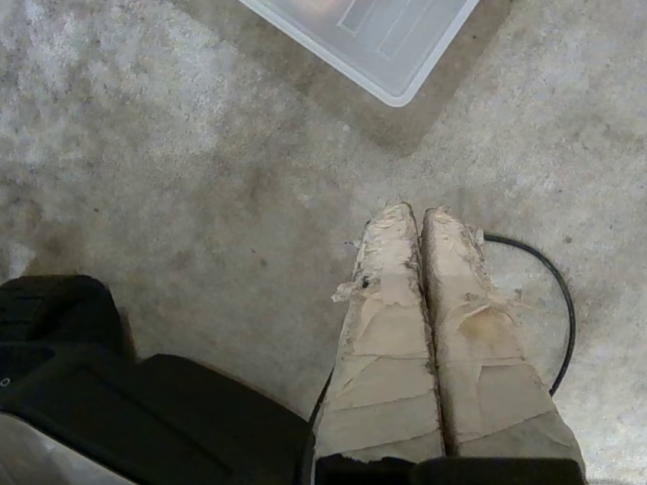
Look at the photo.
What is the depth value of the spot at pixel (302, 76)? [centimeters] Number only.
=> 44.2
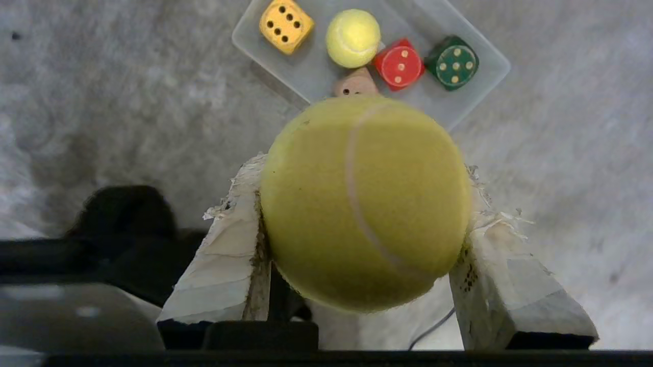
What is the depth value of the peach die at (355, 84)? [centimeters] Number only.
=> 38.9
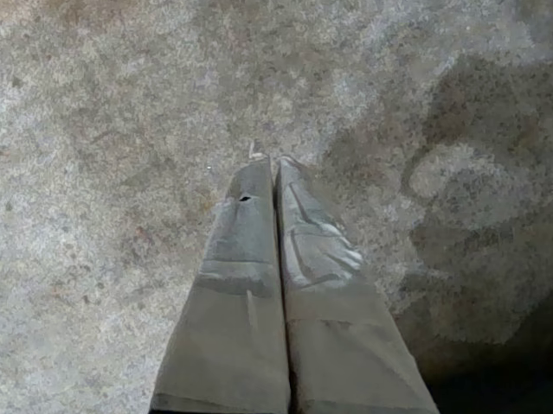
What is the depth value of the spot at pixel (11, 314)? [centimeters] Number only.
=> 50.6
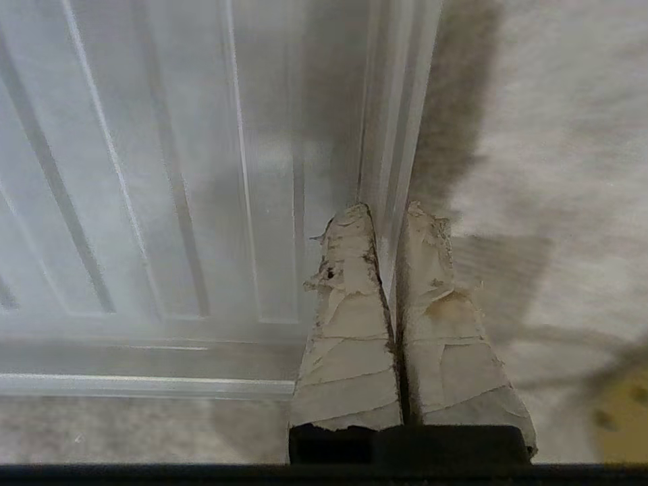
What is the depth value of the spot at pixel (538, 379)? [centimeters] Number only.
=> 18.9
